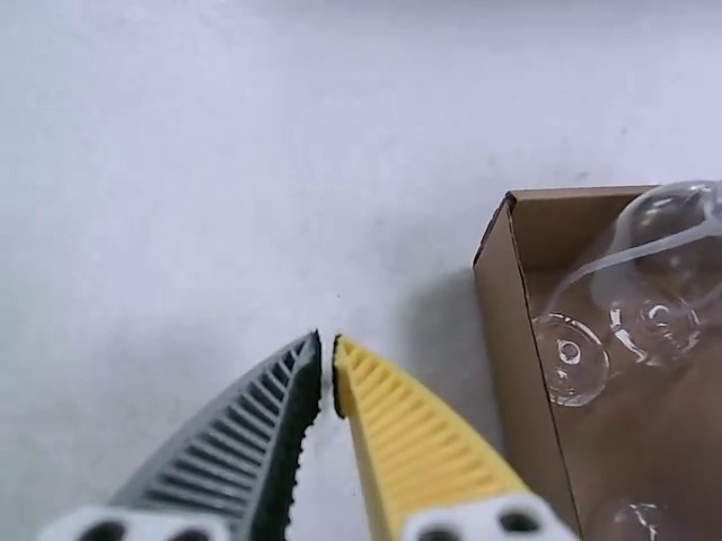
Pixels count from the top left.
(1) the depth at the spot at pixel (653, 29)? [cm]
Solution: The spot at pixel (653, 29) sits about 30.0 centimetres away.
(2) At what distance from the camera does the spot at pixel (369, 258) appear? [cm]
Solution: Looks like 21.6 centimetres.
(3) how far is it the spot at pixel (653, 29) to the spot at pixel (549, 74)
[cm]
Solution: ~8.2 centimetres
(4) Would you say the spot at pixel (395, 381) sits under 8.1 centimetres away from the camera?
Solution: no
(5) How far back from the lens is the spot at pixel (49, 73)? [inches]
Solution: I'd say 10.2 inches.
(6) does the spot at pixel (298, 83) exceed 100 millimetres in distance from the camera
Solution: yes
